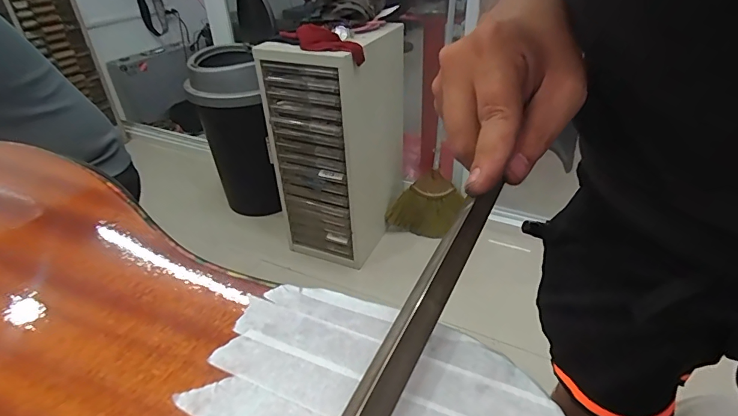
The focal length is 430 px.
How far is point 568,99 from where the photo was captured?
0.720ft

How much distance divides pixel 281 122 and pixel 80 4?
5.486ft

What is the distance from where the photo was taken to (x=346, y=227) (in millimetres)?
1392

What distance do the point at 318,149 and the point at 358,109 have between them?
182 mm

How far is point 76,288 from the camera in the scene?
18.2 cm

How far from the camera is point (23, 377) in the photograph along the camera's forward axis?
0.484 ft

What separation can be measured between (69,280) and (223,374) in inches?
3.55

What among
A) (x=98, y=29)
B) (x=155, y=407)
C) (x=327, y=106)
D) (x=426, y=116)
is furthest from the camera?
(x=98, y=29)

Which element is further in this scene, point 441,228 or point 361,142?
point 441,228

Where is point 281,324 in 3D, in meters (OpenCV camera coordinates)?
(-0.033, 0.044, 0.165)

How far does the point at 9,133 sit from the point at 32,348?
2.386ft

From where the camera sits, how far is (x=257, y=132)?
1.66 m

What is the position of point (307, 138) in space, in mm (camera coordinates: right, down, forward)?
(-180, -205, 1279)

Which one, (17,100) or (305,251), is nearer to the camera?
(17,100)

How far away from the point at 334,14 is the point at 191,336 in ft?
4.13

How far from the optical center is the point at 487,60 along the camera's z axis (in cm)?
21.2

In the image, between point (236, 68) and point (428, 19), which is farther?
point (428, 19)

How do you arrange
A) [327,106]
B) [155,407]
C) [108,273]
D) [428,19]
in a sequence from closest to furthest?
[155,407] → [108,273] → [327,106] → [428,19]

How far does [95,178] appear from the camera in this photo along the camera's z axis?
0.26 metres

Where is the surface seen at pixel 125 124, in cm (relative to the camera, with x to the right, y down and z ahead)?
(-135.3, -46.8, 243.8)

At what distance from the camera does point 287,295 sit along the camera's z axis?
0.584ft

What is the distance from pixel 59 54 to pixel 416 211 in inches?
70.87

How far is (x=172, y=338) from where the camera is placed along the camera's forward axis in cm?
16.1
